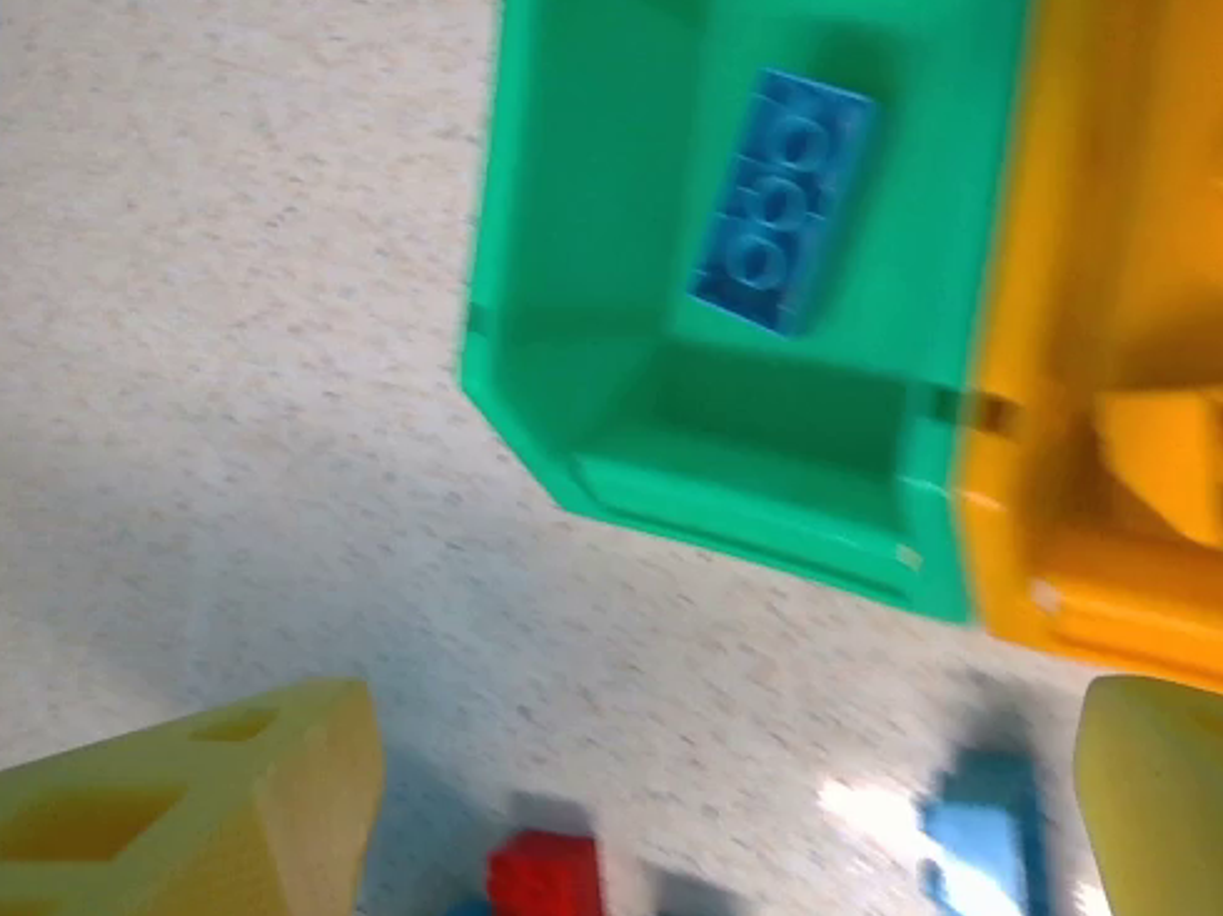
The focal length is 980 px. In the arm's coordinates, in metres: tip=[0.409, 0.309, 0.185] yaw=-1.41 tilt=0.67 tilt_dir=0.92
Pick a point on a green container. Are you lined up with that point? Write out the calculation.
Green container: pixel (632, 128)
Going straight down, the gripper lands at: (983, 547)
Gap right in the image ≈ -0.100 m
Gap up in the image ≈ 0.098 m
Image right, in the arm's axes = (cos(yaw), sin(yaw)) = (cos(-1.41), sin(-1.41)) = (0.160, -0.987)
Image up, in the arm's axes = (-sin(yaw), cos(yaw)) = (0.987, 0.160)
Move = gap right × image right + gap up × image up = -0.100 × (0.160, -0.987) + 0.098 × (0.987, 0.160) = (0.081, 0.114) m
Target = tip + move = (0.409, 0.309) + (0.081, 0.114) = (0.490, 0.423) m
Distance to move = √(0.081² + 0.114²) = 0.140 m
Lined up (within 0.02 m)? 0.140 ≥ 0.02, so no
